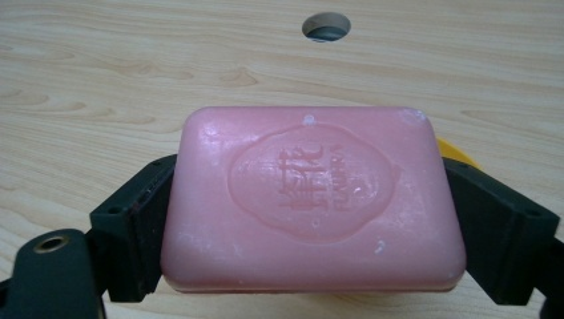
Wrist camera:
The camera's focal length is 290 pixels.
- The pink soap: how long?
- Maybe 7.2 centimeters.
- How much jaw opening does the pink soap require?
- The pink soap: about 4.8 centimeters.
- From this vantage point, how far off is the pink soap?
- Somewhere near 7.1 centimeters.
